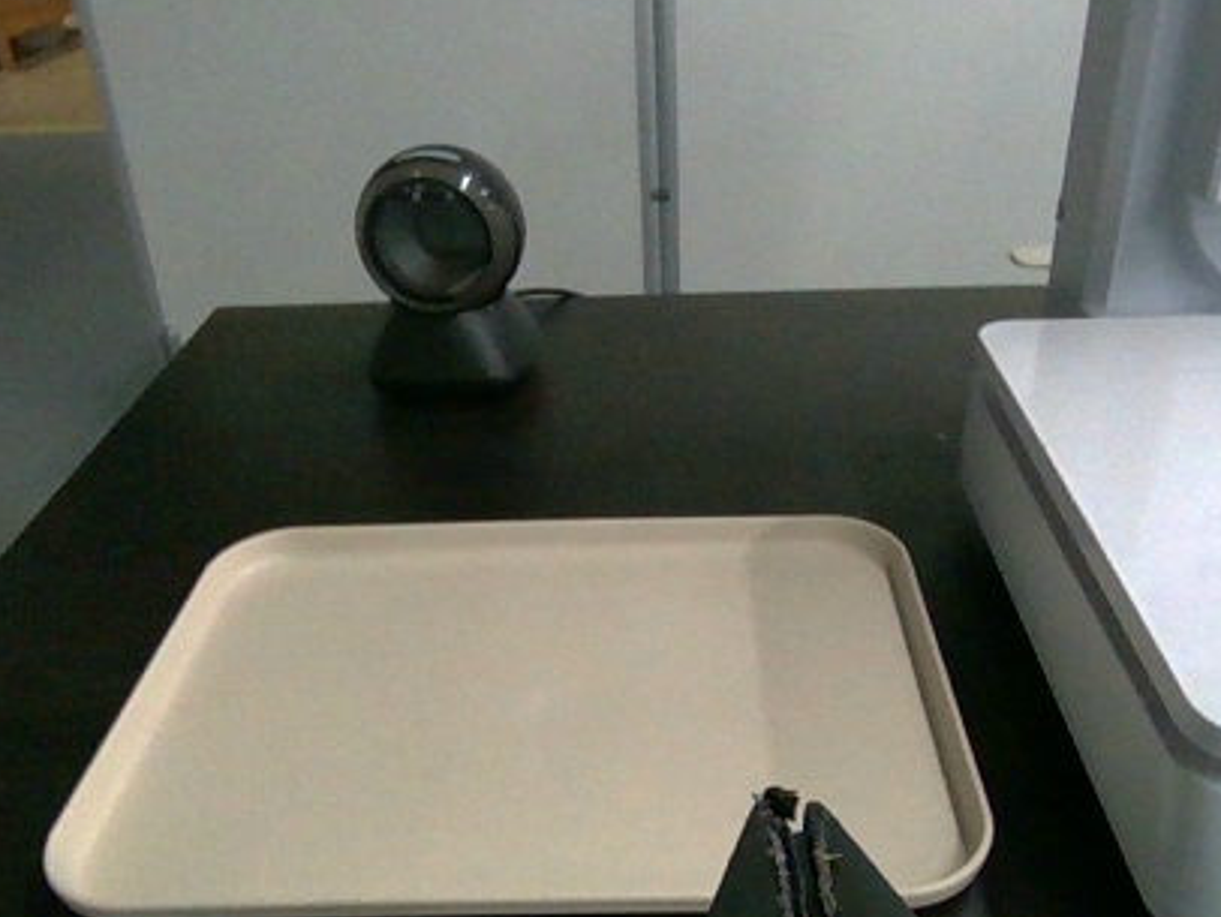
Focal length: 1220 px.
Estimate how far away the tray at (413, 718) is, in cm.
43.6
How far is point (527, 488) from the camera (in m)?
0.600
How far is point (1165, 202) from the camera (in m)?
0.579
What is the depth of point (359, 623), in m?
0.501
